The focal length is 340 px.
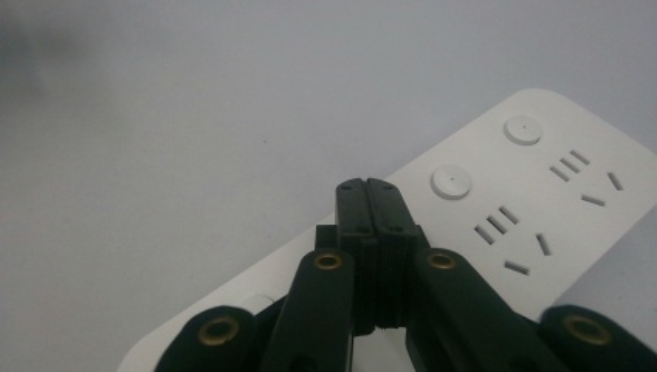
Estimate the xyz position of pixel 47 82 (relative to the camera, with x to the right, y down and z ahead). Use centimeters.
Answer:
(-18.3, -6.8, 21.8)

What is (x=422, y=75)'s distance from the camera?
20.4cm

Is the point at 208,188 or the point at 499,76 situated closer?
the point at 208,188

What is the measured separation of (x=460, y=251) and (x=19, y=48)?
31.6 centimetres

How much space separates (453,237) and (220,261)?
3.84 inches

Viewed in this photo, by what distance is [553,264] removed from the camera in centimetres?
10.9

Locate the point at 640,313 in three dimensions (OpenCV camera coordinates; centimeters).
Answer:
(12.2, 4.9, 13.1)

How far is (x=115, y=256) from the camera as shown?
0.500ft

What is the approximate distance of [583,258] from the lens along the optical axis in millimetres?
110

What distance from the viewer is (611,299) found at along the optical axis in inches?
5.25

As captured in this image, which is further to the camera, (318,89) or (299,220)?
(318,89)

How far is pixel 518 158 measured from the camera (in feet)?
0.431

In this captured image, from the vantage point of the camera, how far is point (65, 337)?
135 millimetres

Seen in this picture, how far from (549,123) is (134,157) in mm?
203

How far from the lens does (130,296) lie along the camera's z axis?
0.467 ft

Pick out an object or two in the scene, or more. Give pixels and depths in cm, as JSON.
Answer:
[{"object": "round button", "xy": [450, 182], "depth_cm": 12.5}]

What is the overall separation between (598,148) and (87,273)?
0.223 metres
